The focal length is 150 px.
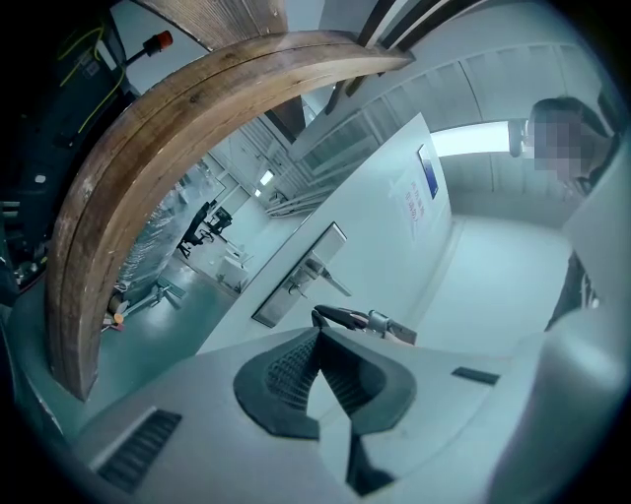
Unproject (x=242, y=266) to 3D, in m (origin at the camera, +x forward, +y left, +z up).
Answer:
(3.614, 1.956, -0.347)

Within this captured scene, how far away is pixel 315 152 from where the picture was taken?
2.136 metres

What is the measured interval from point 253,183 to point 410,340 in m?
4.646

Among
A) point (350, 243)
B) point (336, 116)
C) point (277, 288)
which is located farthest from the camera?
point (336, 116)

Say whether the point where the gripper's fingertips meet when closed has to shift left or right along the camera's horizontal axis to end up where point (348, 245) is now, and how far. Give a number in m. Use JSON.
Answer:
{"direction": "right", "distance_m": 0.084}

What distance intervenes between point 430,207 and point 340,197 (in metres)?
0.624

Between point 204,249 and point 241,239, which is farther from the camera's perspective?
point 241,239

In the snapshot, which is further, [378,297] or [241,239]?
[241,239]

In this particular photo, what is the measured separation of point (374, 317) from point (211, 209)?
469.3 centimetres

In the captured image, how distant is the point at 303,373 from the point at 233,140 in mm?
4330

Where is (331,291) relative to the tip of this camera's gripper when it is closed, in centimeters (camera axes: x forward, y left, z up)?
(33.5, -3.6, -6.6)

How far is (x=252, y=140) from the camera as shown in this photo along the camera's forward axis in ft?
8.109

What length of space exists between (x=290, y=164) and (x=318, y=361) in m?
3.057

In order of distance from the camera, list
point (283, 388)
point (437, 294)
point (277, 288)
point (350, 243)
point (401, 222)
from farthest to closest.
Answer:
1. point (437, 294)
2. point (401, 222)
3. point (350, 243)
4. point (277, 288)
5. point (283, 388)

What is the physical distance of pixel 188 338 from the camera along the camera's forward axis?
112.9cm

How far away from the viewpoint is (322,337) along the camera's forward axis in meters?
0.096

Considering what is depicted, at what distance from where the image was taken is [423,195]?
612 mm

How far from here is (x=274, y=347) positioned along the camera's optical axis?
73 millimetres

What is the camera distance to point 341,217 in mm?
403

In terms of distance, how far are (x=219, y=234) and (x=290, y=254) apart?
13.760ft

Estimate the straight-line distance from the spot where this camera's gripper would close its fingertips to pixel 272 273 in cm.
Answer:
26.0

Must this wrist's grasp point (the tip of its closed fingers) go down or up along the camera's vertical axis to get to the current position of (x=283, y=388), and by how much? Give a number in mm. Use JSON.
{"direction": "down", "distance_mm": 22}

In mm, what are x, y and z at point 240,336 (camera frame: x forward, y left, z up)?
(332, 201, -217)

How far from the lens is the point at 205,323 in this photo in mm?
1496

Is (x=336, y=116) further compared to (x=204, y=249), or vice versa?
(x=204, y=249)

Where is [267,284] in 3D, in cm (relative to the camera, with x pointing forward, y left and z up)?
(34.3, 11.9, -7.7)

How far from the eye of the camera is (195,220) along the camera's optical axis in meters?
2.171
